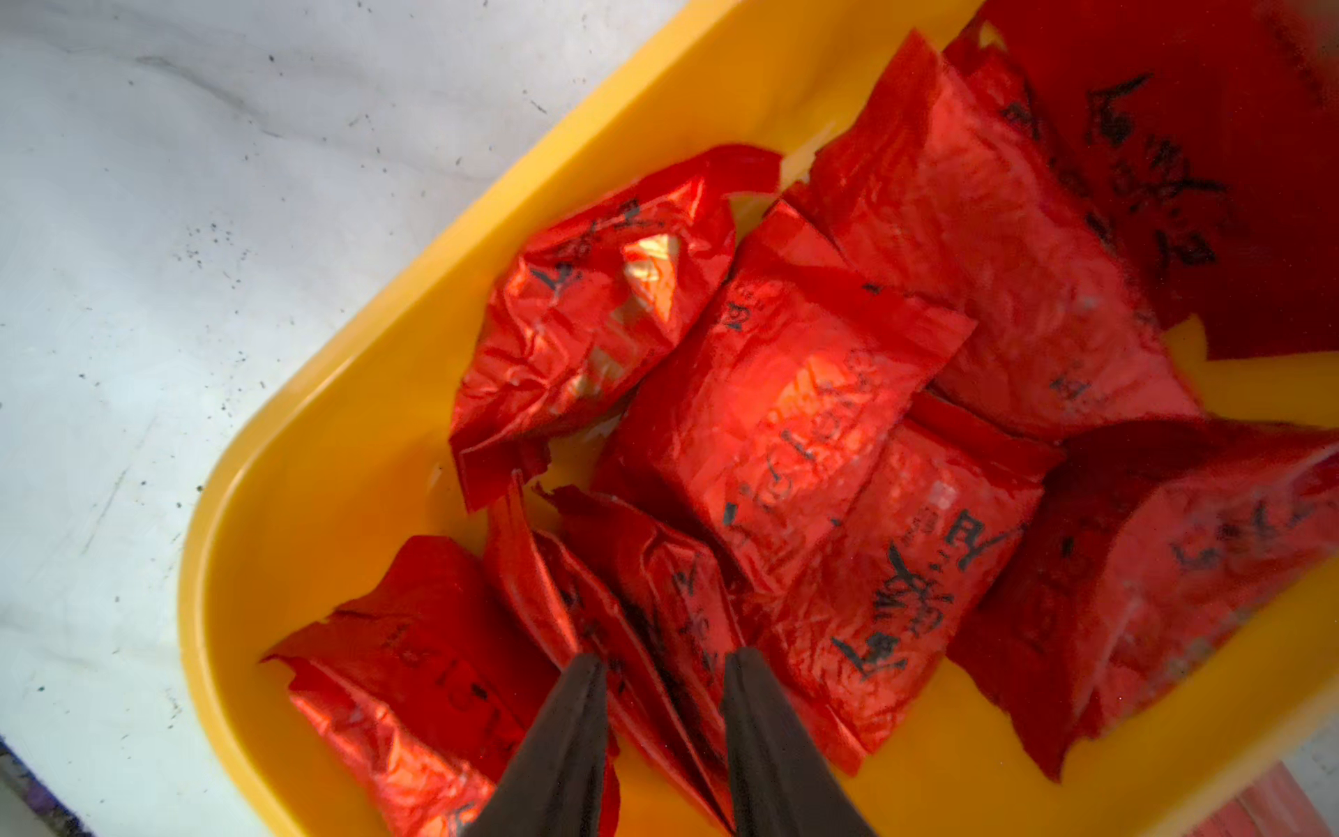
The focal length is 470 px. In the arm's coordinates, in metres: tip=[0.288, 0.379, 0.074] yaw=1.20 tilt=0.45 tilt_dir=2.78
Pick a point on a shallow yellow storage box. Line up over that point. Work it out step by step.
Shallow yellow storage box: pixel (348, 406)
Where the gripper would land: (664, 658)
Gap right in the image: about -0.062 m
Gap up in the image: about 0.051 m
Image right, in the arm's axes = (cos(yaw), sin(yaw)) = (cos(1.20), sin(1.20)) = (0.362, 0.932)
Image up, in the arm's axes = (-sin(yaw), cos(yaw)) = (-0.932, 0.362)
Move = gap right * image right + gap up * image up = -0.062 * (0.362, 0.932) + 0.051 * (-0.932, 0.362) = (-0.070, -0.039) m
Target = tip + move = (0.288, 0.379) + (-0.070, -0.039) = (0.218, 0.340) m
Distance to move = sqrt((-0.070)^2 + (-0.039)^2) = 0.080 m
Lined up to begin with (within 0.02 m)? 0.080 >= 0.02, so no
